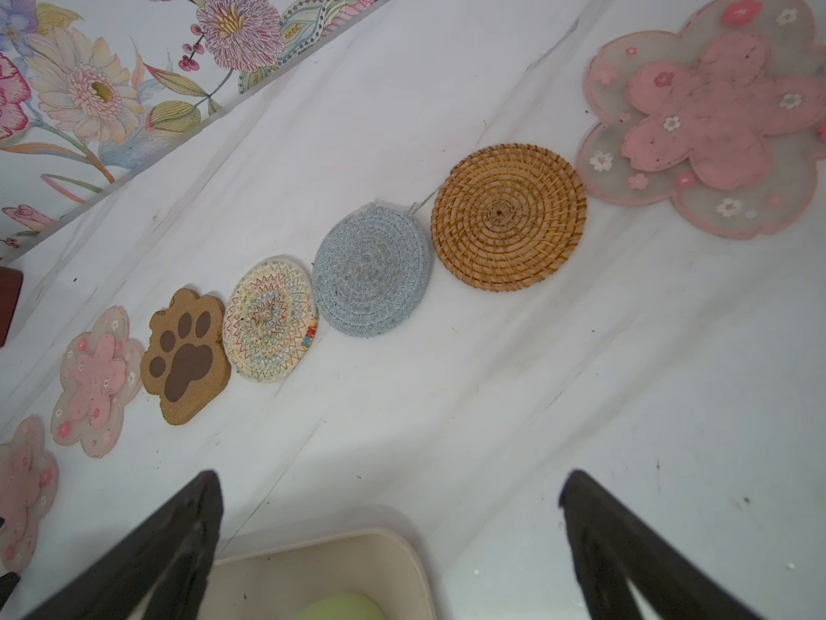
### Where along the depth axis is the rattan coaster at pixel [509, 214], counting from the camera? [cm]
25.2 cm.

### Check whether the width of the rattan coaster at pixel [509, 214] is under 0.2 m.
Yep

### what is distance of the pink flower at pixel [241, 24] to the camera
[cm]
Depth: 38.3 cm.

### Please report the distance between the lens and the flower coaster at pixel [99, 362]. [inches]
15.9 in from the camera.

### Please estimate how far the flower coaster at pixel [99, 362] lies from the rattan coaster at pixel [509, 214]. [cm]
The distance is about 46.8 cm.

